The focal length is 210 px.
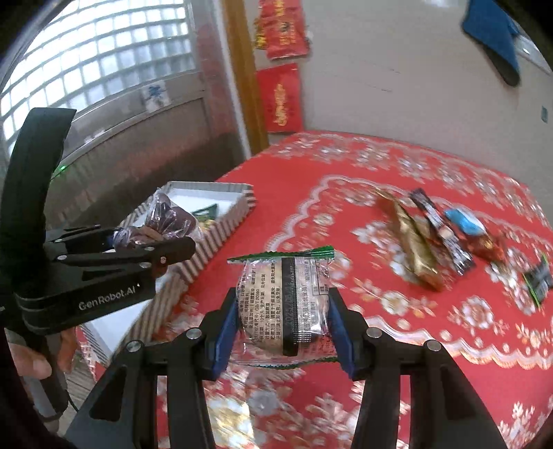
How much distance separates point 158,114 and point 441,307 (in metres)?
0.71

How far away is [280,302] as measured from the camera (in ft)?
0.34

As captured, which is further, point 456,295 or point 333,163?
point 333,163

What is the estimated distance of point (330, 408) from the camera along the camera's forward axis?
0.13 meters

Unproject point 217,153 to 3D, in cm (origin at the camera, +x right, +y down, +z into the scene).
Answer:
(-22.7, -29.4, 68.2)

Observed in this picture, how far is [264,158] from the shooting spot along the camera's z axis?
1.664 ft

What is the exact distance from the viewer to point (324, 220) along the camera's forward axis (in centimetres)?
30.0

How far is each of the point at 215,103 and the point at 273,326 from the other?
73.2cm

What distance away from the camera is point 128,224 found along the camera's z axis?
337 mm

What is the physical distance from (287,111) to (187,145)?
14.13 inches

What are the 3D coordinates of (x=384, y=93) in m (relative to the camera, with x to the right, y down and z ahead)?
(0.300, -0.425, 0.464)

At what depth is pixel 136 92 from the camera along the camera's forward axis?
0.35 metres

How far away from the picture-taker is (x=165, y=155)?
517mm

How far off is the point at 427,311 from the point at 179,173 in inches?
26.60

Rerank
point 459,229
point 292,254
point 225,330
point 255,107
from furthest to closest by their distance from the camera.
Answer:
point 255,107, point 459,229, point 292,254, point 225,330

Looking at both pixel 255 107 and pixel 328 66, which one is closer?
pixel 328 66

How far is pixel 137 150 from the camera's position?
435 millimetres
